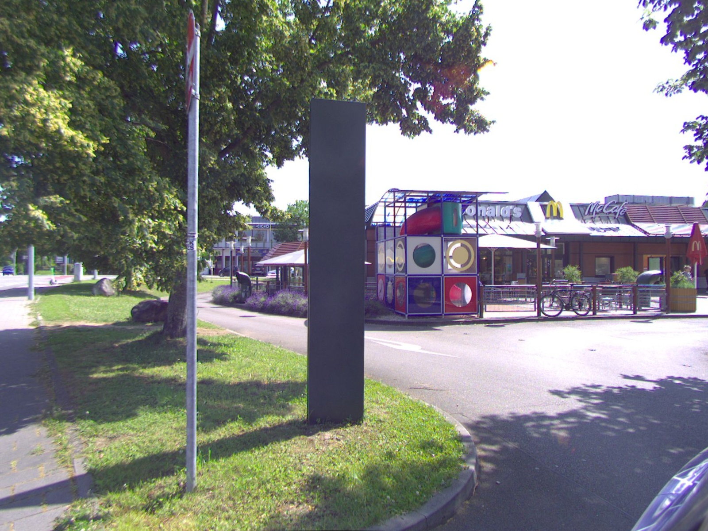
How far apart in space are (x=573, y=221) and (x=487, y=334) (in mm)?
18028

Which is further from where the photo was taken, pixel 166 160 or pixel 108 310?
pixel 108 310

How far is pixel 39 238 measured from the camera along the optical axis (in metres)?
3.45

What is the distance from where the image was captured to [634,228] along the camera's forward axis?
85.8 ft

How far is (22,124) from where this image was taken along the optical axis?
3095 millimetres

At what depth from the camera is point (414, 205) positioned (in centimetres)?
1630

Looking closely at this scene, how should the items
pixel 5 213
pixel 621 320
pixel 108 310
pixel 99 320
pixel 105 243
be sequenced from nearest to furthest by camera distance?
pixel 5 213, pixel 105 243, pixel 99 320, pixel 108 310, pixel 621 320

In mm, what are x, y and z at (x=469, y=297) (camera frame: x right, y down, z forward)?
(3825, 1004, 14742)

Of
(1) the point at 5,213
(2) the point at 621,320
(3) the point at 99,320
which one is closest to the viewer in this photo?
(1) the point at 5,213

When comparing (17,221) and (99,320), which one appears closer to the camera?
(17,221)

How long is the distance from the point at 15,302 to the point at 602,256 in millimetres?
30991

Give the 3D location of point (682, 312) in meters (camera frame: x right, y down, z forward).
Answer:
(10.80, 1.49, 14.97)

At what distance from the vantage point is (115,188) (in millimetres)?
4606

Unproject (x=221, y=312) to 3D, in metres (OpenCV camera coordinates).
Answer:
(-5.10, 1.73, 16.65)

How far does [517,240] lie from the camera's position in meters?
20.4

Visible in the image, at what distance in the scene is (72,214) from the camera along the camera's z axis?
3540 mm

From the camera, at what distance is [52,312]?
11330 mm

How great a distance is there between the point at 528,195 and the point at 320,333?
22.3 m

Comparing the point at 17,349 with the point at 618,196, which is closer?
the point at 17,349

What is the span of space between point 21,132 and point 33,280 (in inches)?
645

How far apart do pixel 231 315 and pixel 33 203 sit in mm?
12511

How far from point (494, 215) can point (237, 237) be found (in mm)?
18419

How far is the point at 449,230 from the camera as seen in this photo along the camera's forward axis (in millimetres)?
14201
